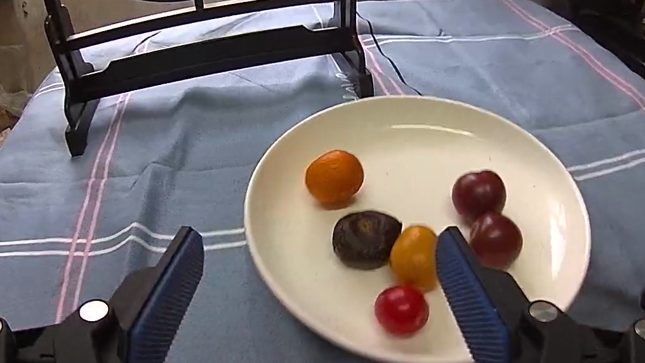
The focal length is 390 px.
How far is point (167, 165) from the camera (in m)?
0.340
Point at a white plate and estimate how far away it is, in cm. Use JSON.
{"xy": [413, 145], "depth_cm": 34.6}
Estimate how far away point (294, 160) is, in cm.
31.6
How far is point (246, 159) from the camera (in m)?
0.358
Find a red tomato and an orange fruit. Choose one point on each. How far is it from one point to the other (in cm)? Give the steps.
Red tomato: pixel (403, 311), depth ≈ 19.9 cm
Orange fruit: pixel (336, 173), depth ≈ 27.9 cm
Difference across the image ≈ 7.9 cm
Depth difference = 27.9 − 19.9 = 8.0 cm
Distance = √(difference across the image² + depth difference²) = √(7.9² + 8.0²) = 11.2 cm
